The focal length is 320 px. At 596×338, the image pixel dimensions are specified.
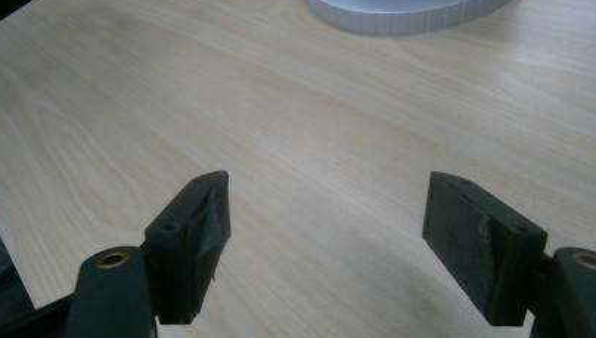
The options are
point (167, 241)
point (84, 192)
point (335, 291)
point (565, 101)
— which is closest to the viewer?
point (167, 241)

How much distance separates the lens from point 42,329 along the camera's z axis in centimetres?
5.8

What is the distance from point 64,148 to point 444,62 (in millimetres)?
267

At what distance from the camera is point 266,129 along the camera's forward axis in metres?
0.195

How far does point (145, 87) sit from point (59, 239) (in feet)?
0.401

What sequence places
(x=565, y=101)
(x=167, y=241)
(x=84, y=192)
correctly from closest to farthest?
1. (x=167, y=241)
2. (x=565, y=101)
3. (x=84, y=192)

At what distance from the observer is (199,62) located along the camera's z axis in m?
0.247

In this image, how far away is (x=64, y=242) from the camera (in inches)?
7.38

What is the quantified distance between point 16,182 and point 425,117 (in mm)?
278

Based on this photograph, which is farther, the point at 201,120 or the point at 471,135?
the point at 201,120

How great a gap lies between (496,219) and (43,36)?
0.443 m

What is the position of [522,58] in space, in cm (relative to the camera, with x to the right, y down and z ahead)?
(12.5, -6.2, 17.7)

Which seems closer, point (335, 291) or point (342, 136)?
point (335, 291)

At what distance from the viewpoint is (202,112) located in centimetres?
21.6

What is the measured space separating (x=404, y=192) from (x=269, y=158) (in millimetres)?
76

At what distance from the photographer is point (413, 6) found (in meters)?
0.200

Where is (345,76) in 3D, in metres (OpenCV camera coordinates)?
(0.030, -0.059, 0.202)

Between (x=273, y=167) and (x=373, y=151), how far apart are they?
55mm

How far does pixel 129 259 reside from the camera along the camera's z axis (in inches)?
2.53

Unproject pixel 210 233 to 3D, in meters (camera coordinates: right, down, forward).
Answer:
(-0.023, 0.017, 0.082)

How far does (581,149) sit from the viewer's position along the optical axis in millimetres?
144

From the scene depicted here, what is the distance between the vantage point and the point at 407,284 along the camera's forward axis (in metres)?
0.132
